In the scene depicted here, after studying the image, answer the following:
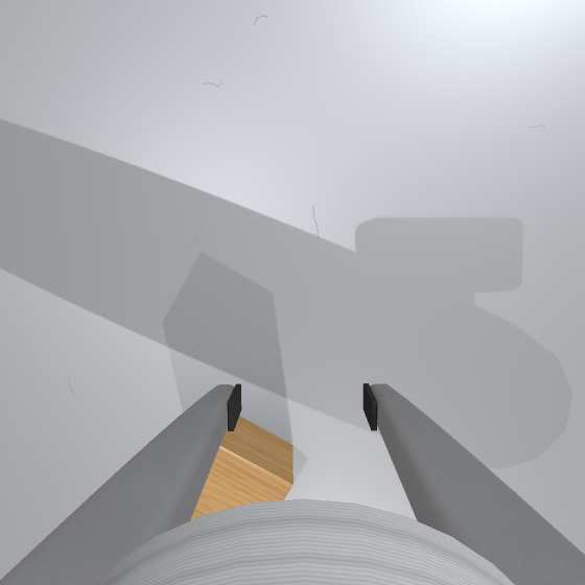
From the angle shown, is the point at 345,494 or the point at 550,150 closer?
the point at 550,150

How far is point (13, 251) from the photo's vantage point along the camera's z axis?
28.8 cm

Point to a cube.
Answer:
(247, 470)

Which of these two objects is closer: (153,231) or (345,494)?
(153,231)

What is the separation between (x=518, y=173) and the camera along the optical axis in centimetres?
28.2

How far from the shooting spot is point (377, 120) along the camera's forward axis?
0.278 metres

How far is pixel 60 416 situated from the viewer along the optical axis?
30.3 cm

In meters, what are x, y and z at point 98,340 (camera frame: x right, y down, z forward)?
(-0.132, 0.032, 0.296)

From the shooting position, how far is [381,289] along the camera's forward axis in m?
0.292

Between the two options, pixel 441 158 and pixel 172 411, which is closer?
pixel 441 158

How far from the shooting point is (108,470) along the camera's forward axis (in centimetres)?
30.9

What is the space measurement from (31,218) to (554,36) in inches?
13.92

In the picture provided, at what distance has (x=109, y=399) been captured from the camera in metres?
0.302

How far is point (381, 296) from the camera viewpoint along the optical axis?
0.960 feet

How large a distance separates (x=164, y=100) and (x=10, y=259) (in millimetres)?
146

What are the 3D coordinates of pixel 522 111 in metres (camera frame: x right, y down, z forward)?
(0.147, -0.116, 0.277)

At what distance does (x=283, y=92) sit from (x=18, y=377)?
0.861 ft

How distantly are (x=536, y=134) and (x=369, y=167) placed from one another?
0.358 ft
